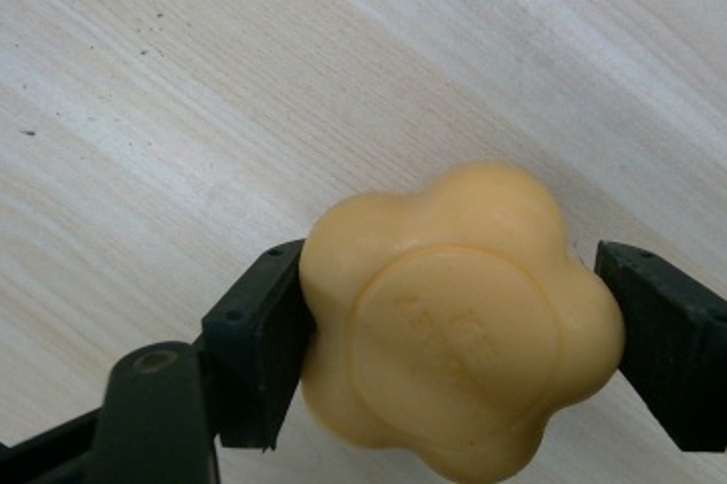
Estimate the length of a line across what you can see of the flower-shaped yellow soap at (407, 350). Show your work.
Actual size: about 5.6 cm
Edge pixels: (312, 408), (566, 254)
Size in pixels = sqrt((566 - 312)^2 + (408 - 254)^2) = 297 px
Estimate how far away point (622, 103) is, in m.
0.129
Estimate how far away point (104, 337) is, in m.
0.147
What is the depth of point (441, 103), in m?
0.132
